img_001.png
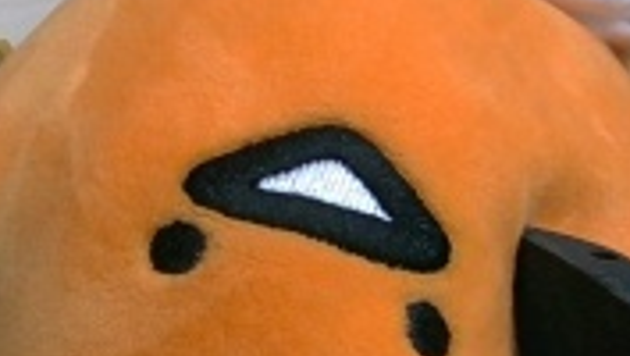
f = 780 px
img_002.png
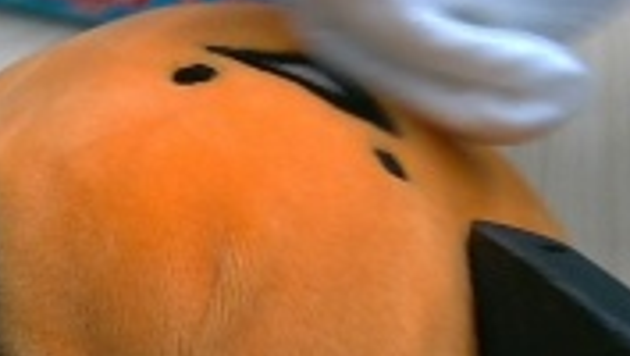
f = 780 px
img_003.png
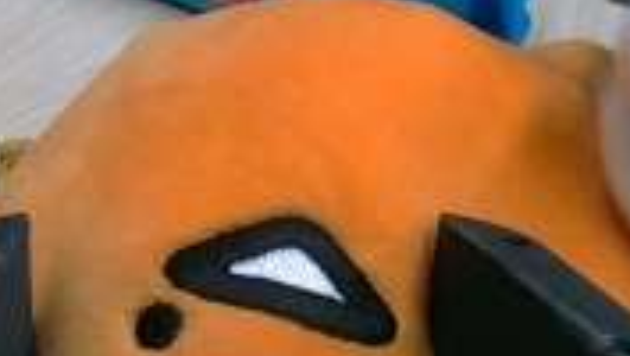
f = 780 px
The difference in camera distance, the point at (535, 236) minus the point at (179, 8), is -22 centimeters.
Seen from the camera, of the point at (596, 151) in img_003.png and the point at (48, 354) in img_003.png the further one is the point at (596, 151) in img_003.png.
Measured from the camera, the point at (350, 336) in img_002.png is 8 centimeters away.
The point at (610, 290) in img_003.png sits 10 centimeters from the camera.
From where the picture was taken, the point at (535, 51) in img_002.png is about 10 centimeters away.
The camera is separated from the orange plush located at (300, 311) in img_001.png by 8 centimeters.
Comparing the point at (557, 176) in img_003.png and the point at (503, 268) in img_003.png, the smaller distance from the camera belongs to the point at (503, 268) in img_003.png.
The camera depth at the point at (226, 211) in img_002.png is 8 centimeters.
